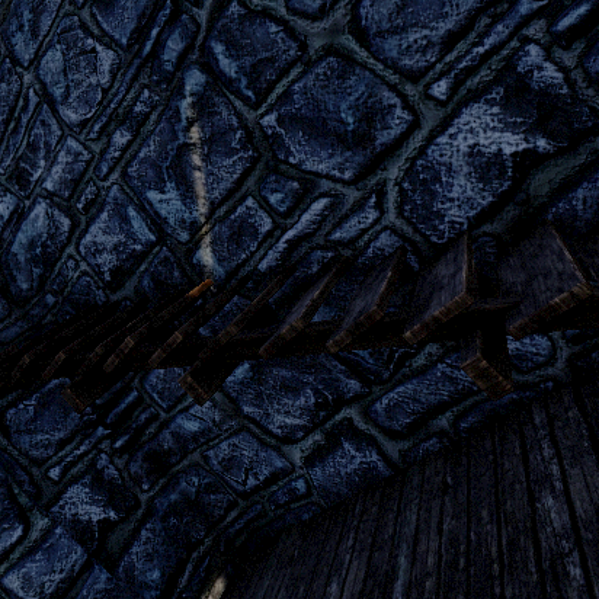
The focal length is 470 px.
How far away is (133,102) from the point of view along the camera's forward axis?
10.7ft

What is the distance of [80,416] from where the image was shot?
14.3 ft

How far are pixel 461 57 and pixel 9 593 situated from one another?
4.52 m

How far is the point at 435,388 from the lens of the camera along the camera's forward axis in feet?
11.2

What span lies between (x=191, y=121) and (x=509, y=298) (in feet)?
7.65

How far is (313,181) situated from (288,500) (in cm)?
281

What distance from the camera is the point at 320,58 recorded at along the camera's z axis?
2753 millimetres

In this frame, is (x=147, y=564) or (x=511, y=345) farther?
(x=147, y=564)

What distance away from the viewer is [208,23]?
2.86m

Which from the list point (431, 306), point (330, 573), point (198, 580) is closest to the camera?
point (431, 306)

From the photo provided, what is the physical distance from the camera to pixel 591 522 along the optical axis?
2283 millimetres

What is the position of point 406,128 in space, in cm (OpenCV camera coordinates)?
(63, -103, 278)

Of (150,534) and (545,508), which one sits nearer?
(545,508)

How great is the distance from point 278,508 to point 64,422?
2.09 meters

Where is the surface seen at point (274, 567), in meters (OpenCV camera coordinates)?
(-0.24, 2.15, 4.09)

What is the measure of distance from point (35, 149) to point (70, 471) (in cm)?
284

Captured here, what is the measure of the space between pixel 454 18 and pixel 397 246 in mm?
1342

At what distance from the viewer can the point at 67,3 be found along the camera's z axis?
3090 millimetres

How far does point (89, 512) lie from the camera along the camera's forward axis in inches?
157

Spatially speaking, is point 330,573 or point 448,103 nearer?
point 448,103

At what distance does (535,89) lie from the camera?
99.3 inches

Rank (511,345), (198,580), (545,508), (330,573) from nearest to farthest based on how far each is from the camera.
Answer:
(545,508)
(511,345)
(330,573)
(198,580)

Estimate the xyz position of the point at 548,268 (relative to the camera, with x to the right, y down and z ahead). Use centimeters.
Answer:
(109, -16, 222)
